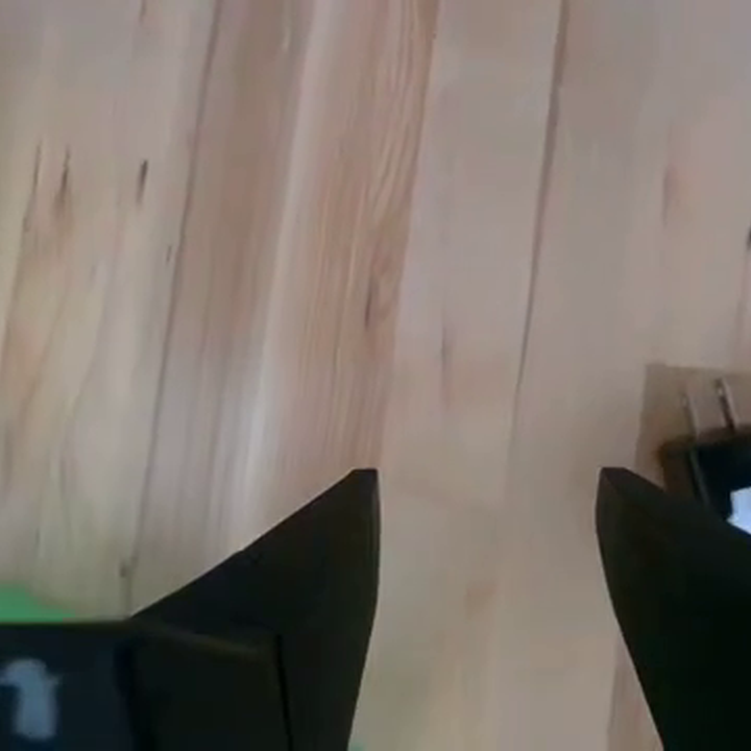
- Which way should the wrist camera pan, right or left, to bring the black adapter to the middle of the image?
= right
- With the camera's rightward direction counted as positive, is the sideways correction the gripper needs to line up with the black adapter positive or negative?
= positive
